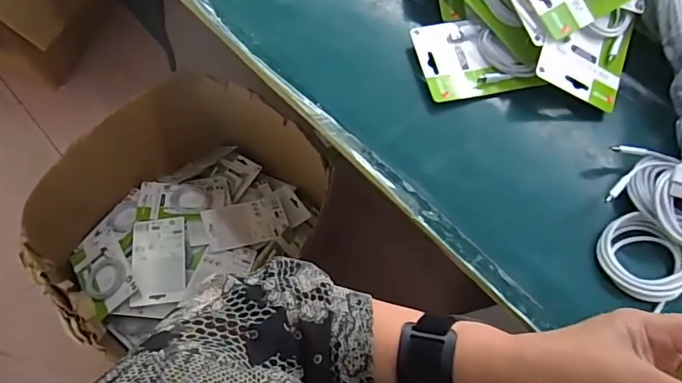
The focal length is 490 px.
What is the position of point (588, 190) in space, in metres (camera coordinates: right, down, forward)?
(0.259, -0.003, 0.533)

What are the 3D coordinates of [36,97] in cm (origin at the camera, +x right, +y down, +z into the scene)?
(-90.4, -28.1, 139.3)

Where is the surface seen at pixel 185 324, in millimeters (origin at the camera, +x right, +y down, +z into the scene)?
(-95, 80, 301)

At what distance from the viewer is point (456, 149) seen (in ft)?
1.790

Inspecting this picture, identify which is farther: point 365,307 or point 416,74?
point 416,74

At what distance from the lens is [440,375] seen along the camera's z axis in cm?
32.2

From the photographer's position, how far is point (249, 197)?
44.56 inches

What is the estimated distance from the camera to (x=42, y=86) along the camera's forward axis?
139.8 centimetres

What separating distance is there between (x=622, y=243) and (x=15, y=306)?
1.355m

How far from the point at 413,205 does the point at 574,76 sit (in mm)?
226

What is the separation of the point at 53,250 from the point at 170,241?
8.40 inches

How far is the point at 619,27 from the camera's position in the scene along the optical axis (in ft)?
1.788

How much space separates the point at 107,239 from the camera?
3.251 ft

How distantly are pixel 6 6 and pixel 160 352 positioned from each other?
122.8cm

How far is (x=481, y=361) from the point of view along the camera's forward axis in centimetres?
32.4

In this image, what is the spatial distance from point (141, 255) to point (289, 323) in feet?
2.369

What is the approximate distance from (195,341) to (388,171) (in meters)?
0.290

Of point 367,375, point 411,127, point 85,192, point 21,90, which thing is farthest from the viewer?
point 21,90

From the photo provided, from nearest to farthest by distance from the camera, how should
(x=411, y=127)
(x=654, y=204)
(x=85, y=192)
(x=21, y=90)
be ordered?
(x=654, y=204), (x=411, y=127), (x=85, y=192), (x=21, y=90)

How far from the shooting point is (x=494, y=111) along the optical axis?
55.8 cm

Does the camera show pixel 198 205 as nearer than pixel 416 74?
No

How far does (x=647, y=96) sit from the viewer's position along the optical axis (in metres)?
0.573

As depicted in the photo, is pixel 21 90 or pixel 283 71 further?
pixel 21 90
